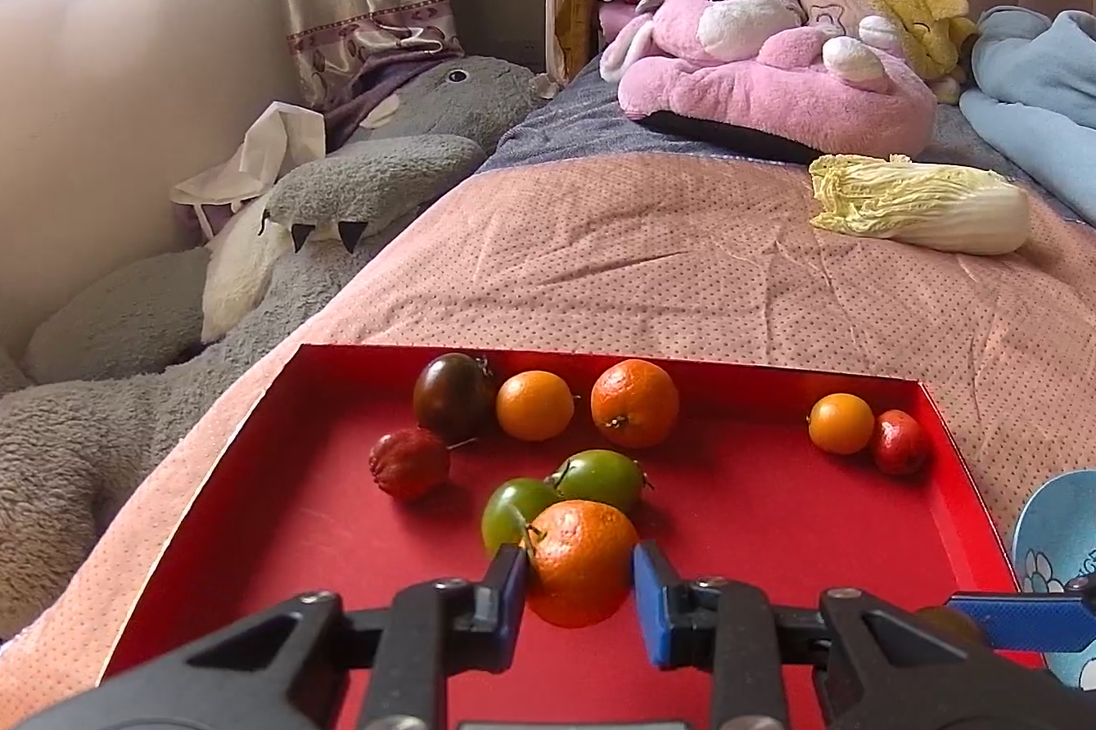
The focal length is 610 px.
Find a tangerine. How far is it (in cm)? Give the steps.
Location: (636, 398)
Endpoints: (634, 358), (634, 447)
Apparent size = 447 − 358 = 89 px
Physical size ≈ 4.0 cm
Depth = focal length × physical size / apparent size = 610 × 4.0 / 89 = 27.4 cm
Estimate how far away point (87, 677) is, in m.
0.18
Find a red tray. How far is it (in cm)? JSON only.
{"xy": [290, 512], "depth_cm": 25.1}
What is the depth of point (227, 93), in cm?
105.6
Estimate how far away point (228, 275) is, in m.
0.80
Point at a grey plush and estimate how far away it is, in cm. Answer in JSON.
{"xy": [131, 324], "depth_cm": 74.5}
